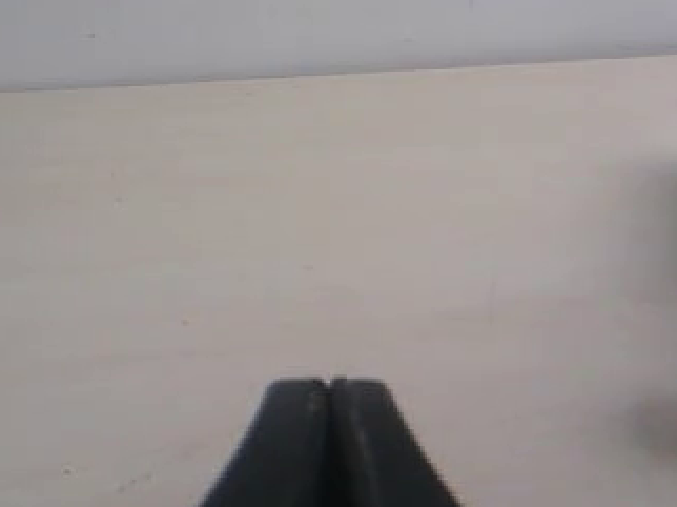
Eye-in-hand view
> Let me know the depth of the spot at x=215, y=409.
~0.422 m
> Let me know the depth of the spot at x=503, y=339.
~0.460 m
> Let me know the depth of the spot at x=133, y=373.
~0.440 m
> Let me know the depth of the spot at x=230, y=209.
~0.549 m
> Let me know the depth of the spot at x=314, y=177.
~0.580 m
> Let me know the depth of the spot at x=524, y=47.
~0.725 m
